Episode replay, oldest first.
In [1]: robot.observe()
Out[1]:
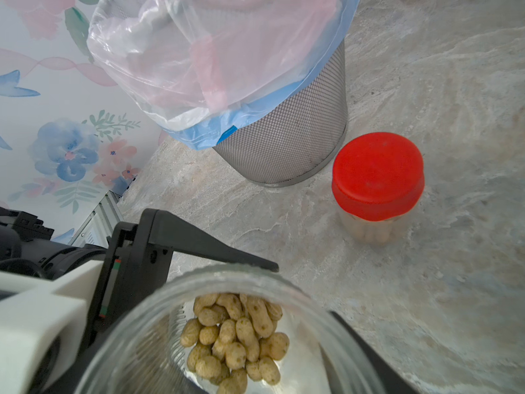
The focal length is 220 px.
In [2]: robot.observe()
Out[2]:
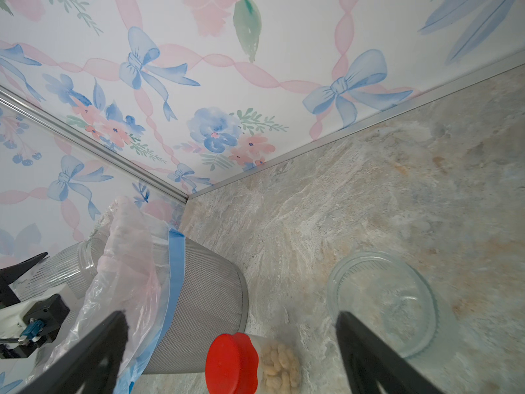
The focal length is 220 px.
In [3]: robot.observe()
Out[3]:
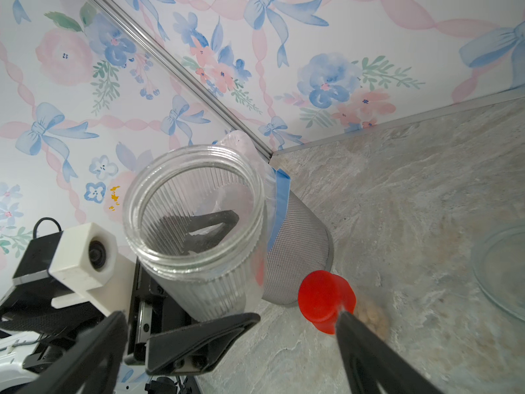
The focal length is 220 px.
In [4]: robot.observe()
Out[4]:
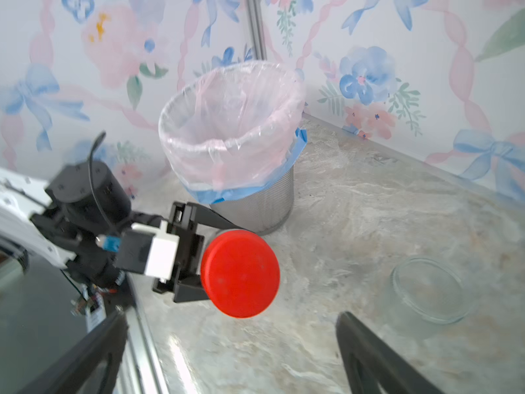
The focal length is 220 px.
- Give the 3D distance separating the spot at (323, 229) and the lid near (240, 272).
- 15.0 inches
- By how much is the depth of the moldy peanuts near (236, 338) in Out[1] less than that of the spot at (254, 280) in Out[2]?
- 14.5 inches
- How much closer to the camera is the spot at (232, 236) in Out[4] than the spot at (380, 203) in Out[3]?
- 11.5 inches
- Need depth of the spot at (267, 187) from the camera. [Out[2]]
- 22.2 inches
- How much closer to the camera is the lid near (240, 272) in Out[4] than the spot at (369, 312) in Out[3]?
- 7.1 inches
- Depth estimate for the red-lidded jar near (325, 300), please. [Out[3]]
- 11.7 inches
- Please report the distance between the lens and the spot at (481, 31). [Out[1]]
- 14.0 inches
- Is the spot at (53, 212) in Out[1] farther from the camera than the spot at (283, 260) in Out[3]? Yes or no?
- yes
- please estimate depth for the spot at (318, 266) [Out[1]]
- 12.3 inches
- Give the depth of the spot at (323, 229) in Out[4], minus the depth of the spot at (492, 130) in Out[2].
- 8.0 inches
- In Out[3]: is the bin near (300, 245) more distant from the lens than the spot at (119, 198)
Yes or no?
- no
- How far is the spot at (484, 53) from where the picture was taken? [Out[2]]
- 14.2 inches
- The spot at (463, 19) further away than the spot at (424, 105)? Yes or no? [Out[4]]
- no
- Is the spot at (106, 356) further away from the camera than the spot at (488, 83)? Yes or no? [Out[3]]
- no
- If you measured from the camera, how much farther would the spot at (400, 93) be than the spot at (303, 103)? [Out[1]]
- 4.7 inches
